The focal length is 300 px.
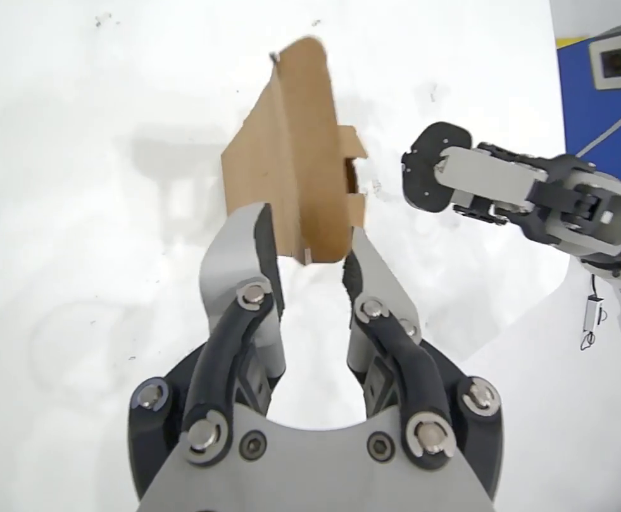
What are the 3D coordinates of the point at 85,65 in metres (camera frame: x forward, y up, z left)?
(0.195, 0.132, 0.157)

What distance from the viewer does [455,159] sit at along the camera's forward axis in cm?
15.4

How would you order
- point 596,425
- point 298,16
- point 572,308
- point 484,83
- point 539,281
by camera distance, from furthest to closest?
point 596,425 → point 572,308 → point 539,281 → point 484,83 → point 298,16

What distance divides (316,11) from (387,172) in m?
0.17

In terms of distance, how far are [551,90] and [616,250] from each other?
1.427 feet

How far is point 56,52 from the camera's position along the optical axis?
0.19 meters

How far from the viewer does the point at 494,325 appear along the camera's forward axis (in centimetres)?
45.6

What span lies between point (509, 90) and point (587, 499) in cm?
463.3

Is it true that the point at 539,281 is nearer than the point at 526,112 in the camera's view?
No

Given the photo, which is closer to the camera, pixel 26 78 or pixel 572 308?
pixel 26 78

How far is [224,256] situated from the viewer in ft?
0.31

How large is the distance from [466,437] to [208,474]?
5.2 cm

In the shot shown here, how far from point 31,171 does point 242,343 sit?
0.22 meters

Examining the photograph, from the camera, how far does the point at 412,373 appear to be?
71mm

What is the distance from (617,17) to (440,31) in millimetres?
3028

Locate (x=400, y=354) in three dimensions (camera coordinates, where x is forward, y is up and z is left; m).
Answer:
(0.078, -0.025, -0.023)

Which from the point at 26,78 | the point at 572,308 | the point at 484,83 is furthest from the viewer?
the point at 572,308

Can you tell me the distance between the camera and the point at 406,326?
9.0cm

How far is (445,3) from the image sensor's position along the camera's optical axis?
0.32m

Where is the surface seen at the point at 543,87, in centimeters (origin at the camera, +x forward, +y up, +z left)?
(42.7, 25.8, -35.9)

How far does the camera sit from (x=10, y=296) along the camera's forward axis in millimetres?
197

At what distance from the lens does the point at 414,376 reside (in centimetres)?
7.0

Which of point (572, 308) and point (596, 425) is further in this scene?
point (596, 425)
